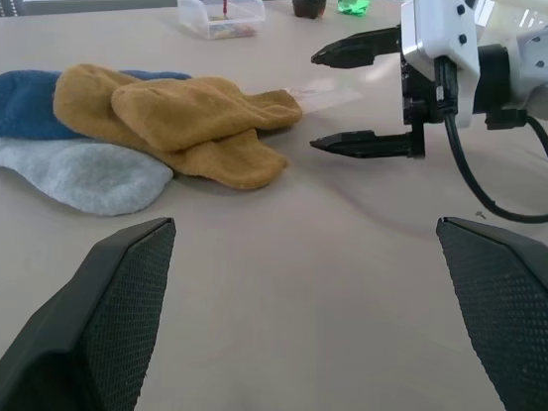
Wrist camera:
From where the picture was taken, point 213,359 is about 16.5 centimeters away.
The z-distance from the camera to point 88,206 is 22.7 centimeters.
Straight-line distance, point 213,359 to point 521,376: 12.4 centimeters.
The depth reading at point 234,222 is 23.9 centimeters.
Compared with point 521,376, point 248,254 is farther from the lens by 14.8 centimeters.
